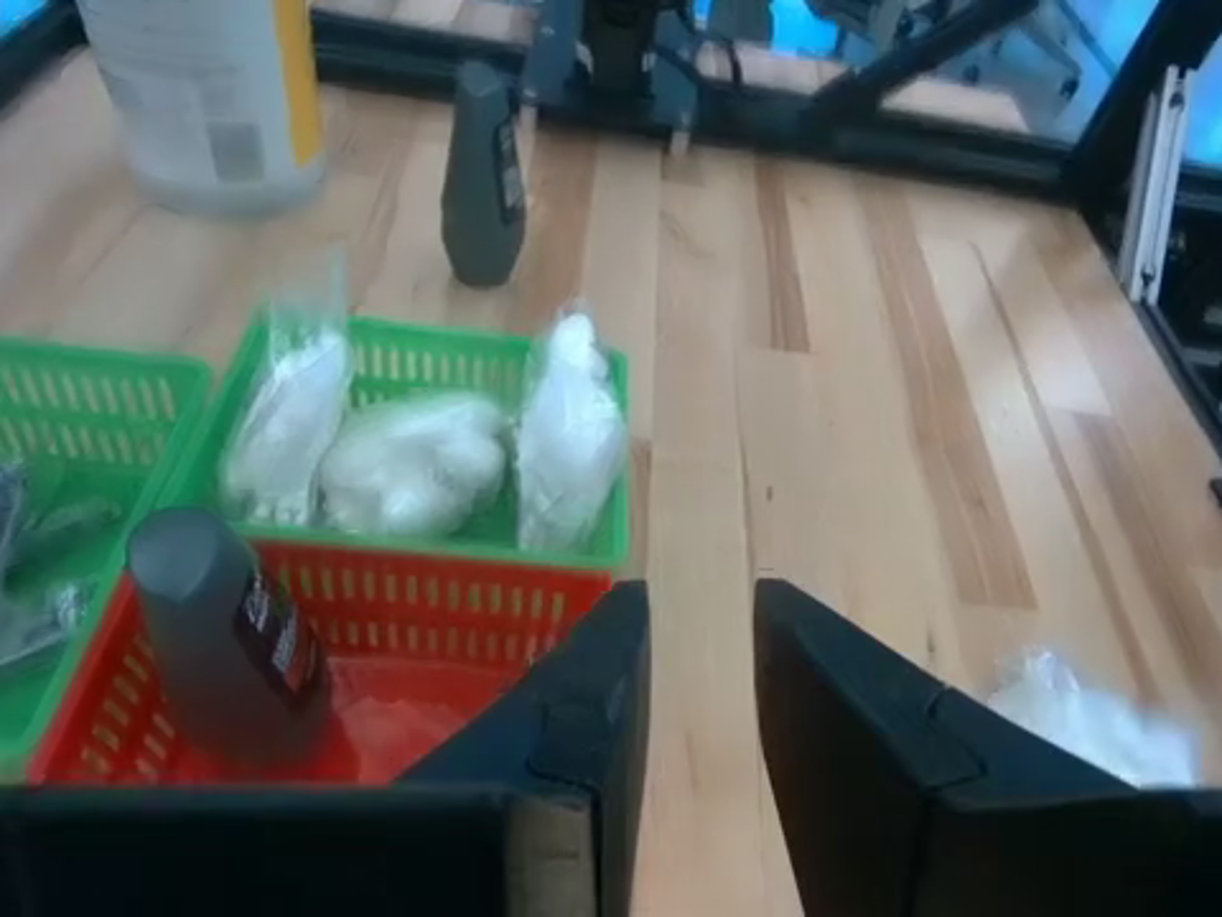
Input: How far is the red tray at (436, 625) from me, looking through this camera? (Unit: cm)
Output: That's 29.3 centimetres.
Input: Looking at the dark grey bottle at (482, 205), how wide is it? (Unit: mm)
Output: My estimate is 36 millimetres.
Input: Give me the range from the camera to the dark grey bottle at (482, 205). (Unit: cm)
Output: It's about 40.9 centimetres away.
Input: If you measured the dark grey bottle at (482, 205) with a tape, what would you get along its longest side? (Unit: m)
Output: I'd guess 0.109 metres.
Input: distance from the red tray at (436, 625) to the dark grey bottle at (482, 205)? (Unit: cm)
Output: Straight line: 21.9 centimetres.
